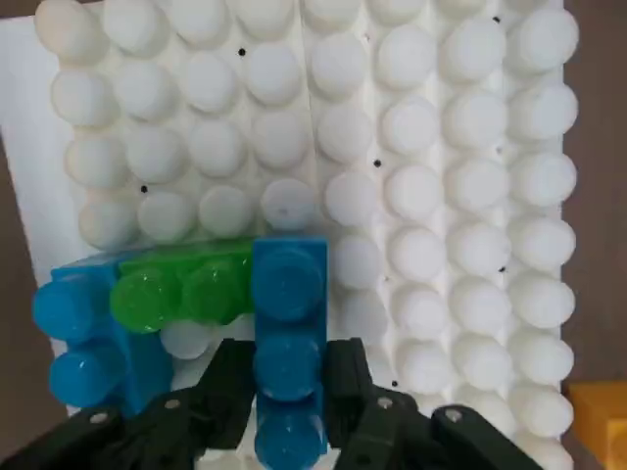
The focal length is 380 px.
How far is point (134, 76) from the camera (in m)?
0.178
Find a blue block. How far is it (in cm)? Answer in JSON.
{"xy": [290, 266], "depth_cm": 12.3}
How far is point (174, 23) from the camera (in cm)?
17.3
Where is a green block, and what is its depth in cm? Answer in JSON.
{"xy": [199, 283], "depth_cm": 15.4}
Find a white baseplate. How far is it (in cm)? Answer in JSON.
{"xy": [388, 127], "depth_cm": 17.9}
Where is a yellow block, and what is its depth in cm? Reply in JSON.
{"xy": [600, 401], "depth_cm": 22.1}
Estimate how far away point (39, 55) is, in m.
0.199
